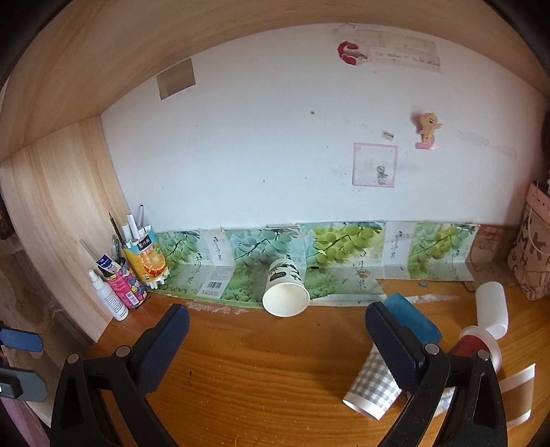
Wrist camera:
Query: Say which is nearer to the lens: point (118, 183) or point (280, 338).
Result: Going with point (280, 338).
Query: What's the 3D distance point (300, 420) to the tipped white leaf-print cup at (286, 291) (inches)?
Result: Somewhere around 7.6in.
Query: For this image, determine the depth of the tipped white leaf-print cup at (286, 291). I need it in inches.
Result: 12.6in or so.
Query: Report the point-to-point distance between point (305, 70) and point (283, 417). I need it in inches.
Result: They're about 18.5in apart.
Query: Could you estimate how far point (200, 233) is from the camera (inches)?
Result: Estimated at 17.2in.
Query: Depth check: is point (305, 70) in front of point (300, 420) from the camera's point of view? Yes or no?
Result: No.
Query: Checking: how far is point (283, 417) from my camera right now (inches)?
Result: 7.9in.
